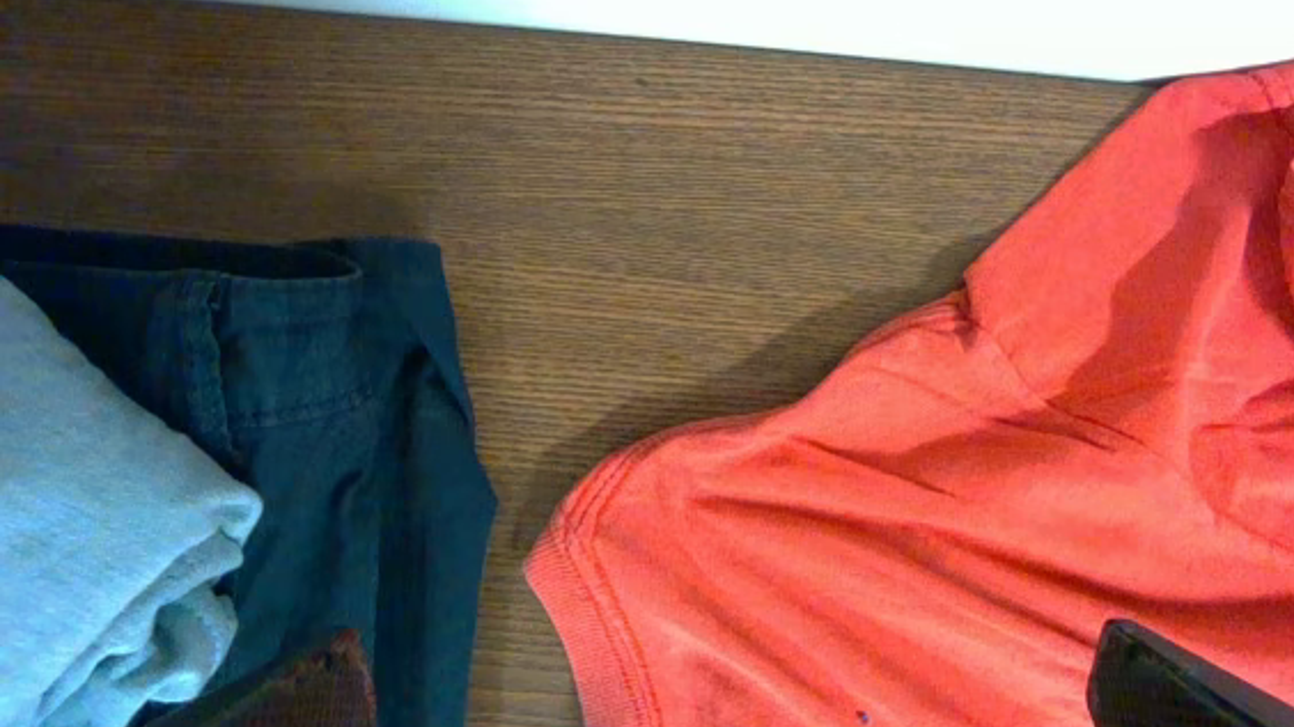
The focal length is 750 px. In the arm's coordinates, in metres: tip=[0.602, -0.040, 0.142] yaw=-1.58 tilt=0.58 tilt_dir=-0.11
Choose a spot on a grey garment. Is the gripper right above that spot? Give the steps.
Grey garment: at (129, 517)
Spot straight below the gripper: (701, 561)
Gap right in the image ≈ -0.123 m
Gap up in the image ≈ 0.015 m
Image right, in the arm's axes = (cos(yaw), sin(yaw)) = (cos(-1.58), sin(-1.58)) = (-0.009, -1.000)
Image up, in the arm's axes = (-sin(yaw), cos(yaw)) = (1.000, -0.009)
Move = gap right * image right + gap up * image up = -0.123 * (-0.009, -1.000) + 0.015 * (1.000, -0.009) = (0.016, 0.123) m
Goal = tip + move = (0.602, -0.040) + (0.016, 0.123) = (0.618, 0.083) m
Distance to move = sqrt(0.016^2 + 0.123^2) = 0.124 m
Lined up (within 0.02 m)? 0.124 >= 0.02, so no
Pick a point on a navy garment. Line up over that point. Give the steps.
Navy garment: at (283, 345)
Spot straight below the gripper: (701, 561)
Gap right in the image ≈ -0.109 m
Gap up in the image ≈ 0.057 m
Image right, in the arm's axes = (cos(yaw), sin(yaw)) = (cos(-1.58), sin(-1.58)) = (-0.009, -1.000)
Image up, in the arm's axes = (-sin(yaw), cos(yaw)) = (1.000, -0.009)
Move = gap right * image right + gap up * image up = -0.109 * (-0.009, -1.000) + 0.057 * (1.000, -0.009) = (0.058, 0.108) m
Goal = tip + move = (0.602, -0.040) + (0.058, 0.108) = (0.660, 0.068) m
Distance to move = sqrt(0.058^2 + 0.108^2) = 0.123 m
Lined up already (within 0.02 m)? 0.123 >= 0.02, so no
